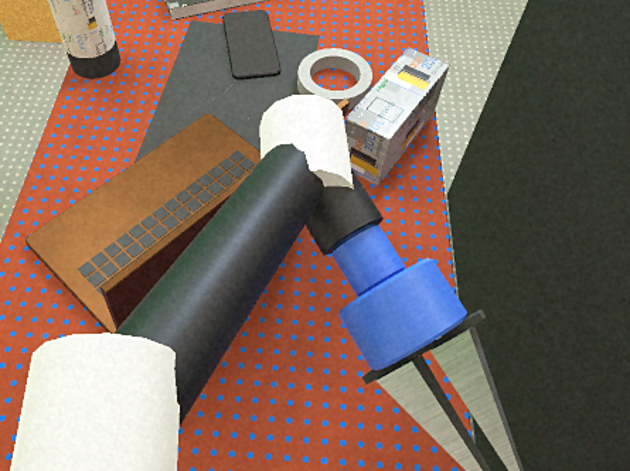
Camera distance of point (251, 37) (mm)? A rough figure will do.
That's 935 millimeters.
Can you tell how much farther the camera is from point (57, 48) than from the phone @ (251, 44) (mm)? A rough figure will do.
Depth difference is 1104 millimeters.
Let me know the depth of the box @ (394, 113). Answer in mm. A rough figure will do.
About 744 millimeters from the camera.
